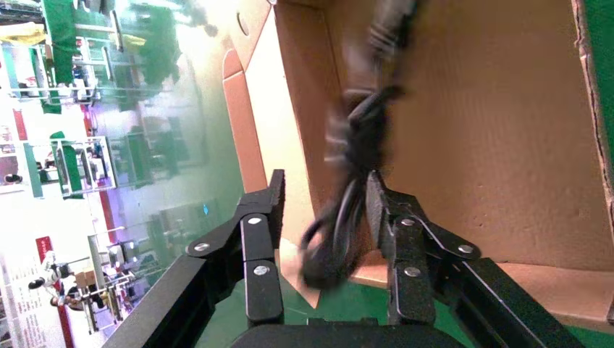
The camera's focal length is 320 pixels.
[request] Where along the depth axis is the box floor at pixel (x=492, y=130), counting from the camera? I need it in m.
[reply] 0.194 m
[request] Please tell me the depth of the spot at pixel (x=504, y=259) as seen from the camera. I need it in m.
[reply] 0.204 m
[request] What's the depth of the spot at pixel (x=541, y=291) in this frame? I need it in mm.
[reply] 163 mm
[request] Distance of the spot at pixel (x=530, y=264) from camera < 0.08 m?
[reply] No
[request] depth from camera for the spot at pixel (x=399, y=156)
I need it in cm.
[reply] 25.0 cm
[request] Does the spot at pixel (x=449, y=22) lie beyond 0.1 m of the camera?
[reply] Yes
